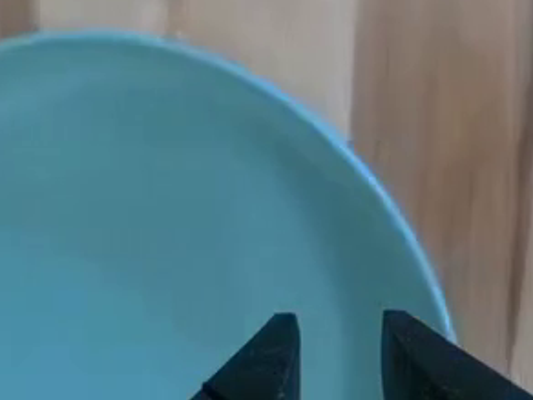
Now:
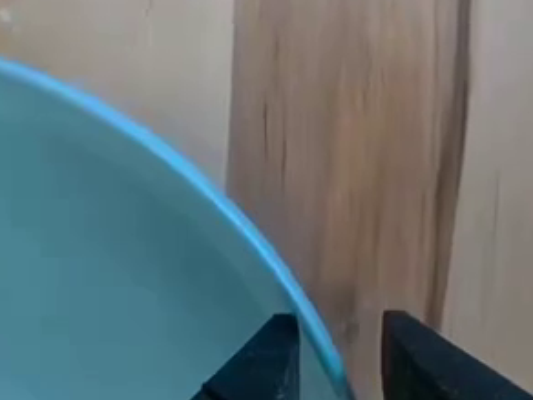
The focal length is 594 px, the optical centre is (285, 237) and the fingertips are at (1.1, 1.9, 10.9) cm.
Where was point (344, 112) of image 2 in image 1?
[441, 95]
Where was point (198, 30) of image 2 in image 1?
[326, 32]
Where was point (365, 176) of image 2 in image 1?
[460, 148]
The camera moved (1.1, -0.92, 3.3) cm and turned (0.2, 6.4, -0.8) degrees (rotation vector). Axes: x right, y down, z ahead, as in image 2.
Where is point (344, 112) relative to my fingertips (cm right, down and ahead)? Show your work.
Same point in image 1: (441, 95)
Lens distortion: small
With the camera's turn undone = (441, 95) rotated by (-0.2, -6.4, 0.8) degrees = (374, 102)
Parallax in x = 374 - 344 = 30 px
Pixels from centre = 374 - 285 = 89 px
Depth = (focal length · move right - pixels from centre · move ahead) / parallax = (594 · 1.1 - 89 · 3.3) / 30 = (653.4 - 293.7) / 30 = 359.7 / 30 = 12.0 cm
Right of the camera = (x - centre x) · depth / focal length = (344 - 285) · 12.0 / 594 = 1.2 cm
Down from the camera = (y - centre y) · depth / focal length = (112 - 237) · 12.0 / 594 = -2.5 cm
Offset = (right, down, depth) - fingertips = (1.2, -2.5, 12.0) - (1.1, 1.9, 10.9) = (0.1, -4.4, 1.1) cm
Between the fingers? no
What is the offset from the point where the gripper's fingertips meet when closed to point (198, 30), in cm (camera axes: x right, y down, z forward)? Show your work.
Same point in image 1: (326, 32)
Lens distortion: small
With the camera's turn undone = (326, 32) rotated by (-0.2, -6.4, 0.8) degrees = (262, 35)
Parallax in x = 262 - 198 = 64 px
Pixels from centre = 262 - 285 = -23 px
Depth = (focal length · move right - pixels from centre · move ahead) / parallax = (594 · 1.1 - (-23) · 3.3) / 64 = (653.4 - (-75.9)) / 64 = 729.3 / 64 = 11.4 cm
Right of the camera = (x - centre x) · depth / focal length = (198 - 285) · 11.4 / 594 = -1.7 cm
Down from the camera = (y - centre y) · depth / focal length = (30 - 237) · 11.4 / 594 = -4.0 cm
Offset = (right, down, depth) - fingertips = (-1.7, -4.0, 11.4) - (1.1, 1.9, 10.9) = (-2.8, -5.9, 0.5) cm
Between the fingers? no
